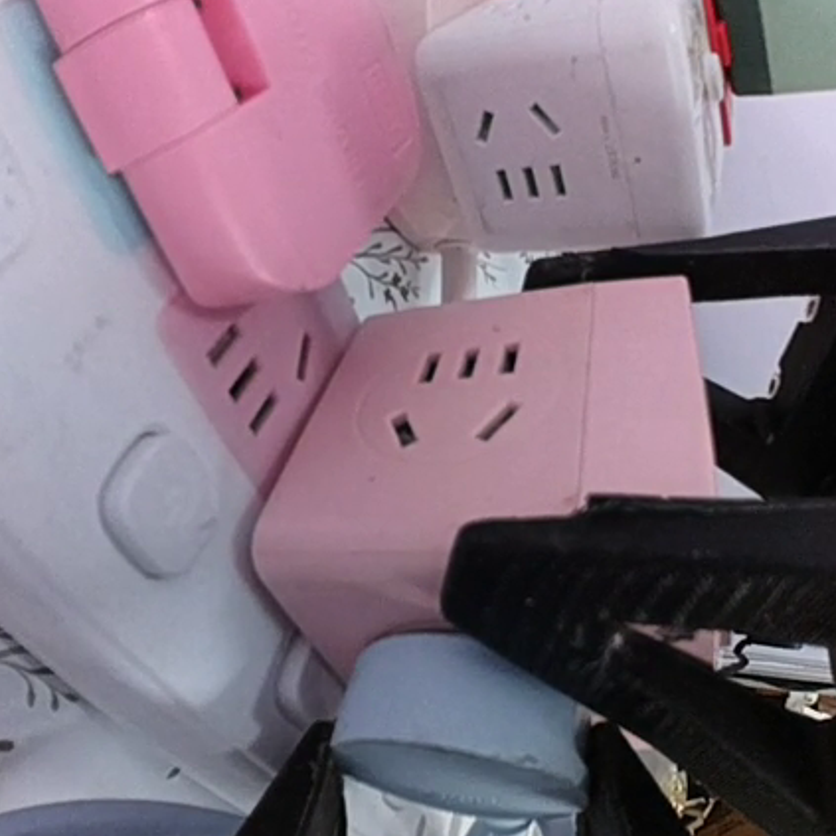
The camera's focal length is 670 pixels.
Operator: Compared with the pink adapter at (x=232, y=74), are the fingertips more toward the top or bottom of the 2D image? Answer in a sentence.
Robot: The fingertips are closer to the bottom edge than the pink adapter at (x=232, y=74).
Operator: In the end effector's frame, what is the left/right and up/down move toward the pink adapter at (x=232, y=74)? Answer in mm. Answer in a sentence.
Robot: To center the pink adapter at (x=232, y=74) on the tool axis, the gripper moves 27 millimetres left and 93 millimetres up.
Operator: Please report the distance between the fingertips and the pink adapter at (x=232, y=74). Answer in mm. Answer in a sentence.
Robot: The fingertips are 99 millimetres from the pink adapter at (x=232, y=74).
